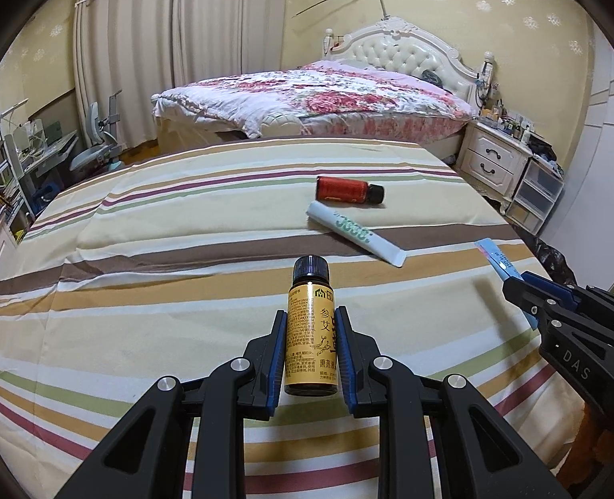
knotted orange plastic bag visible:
0
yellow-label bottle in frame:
1
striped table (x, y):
[147, 268]
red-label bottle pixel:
[347, 190]
